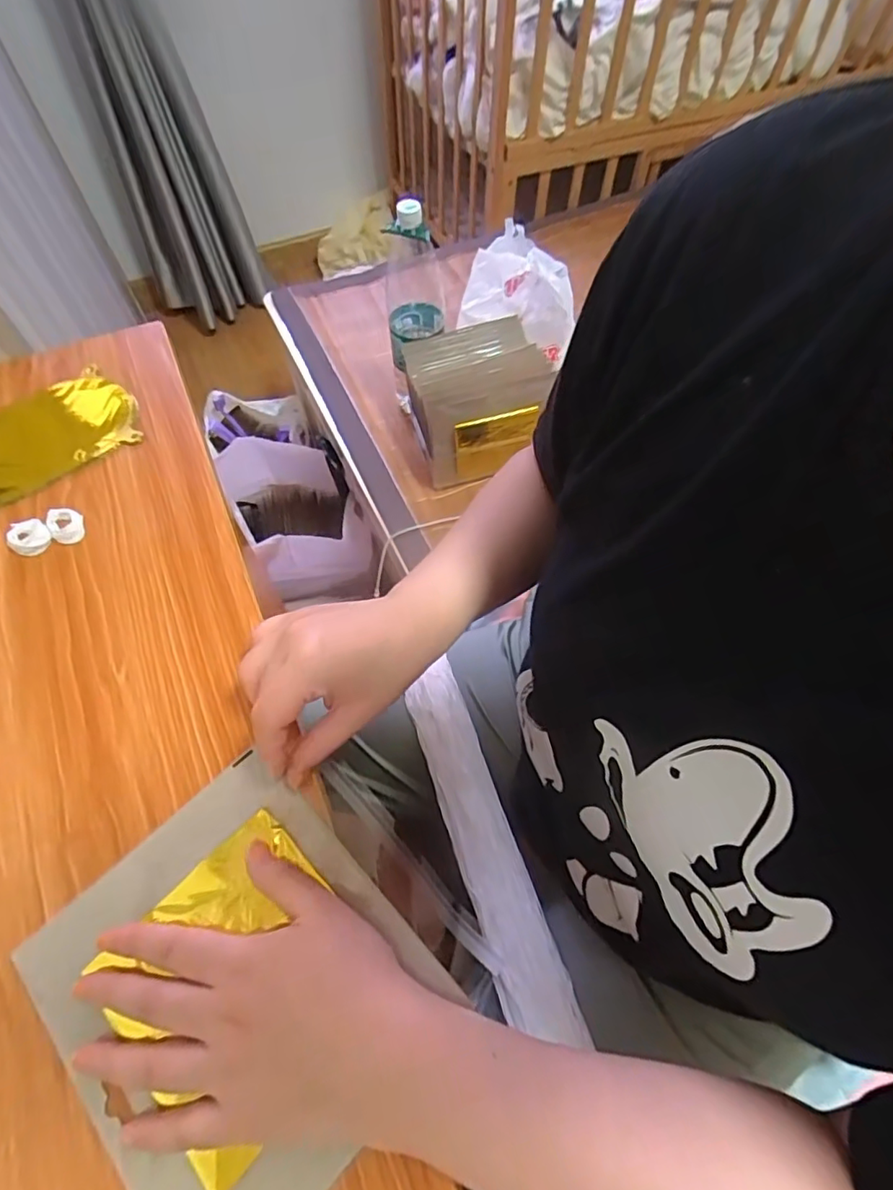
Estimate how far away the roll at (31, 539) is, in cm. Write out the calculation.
Opposite edges: (5, 537), (51, 537)
Physical span ≈ 3.6 cm
Span in pixels = 51 − 5 = 46 px
Focal length ≈ 560 px
Depth = focal length × physical span ÷ span in pixels = 560 × 3.6 ÷ 46 = 43.8 cm
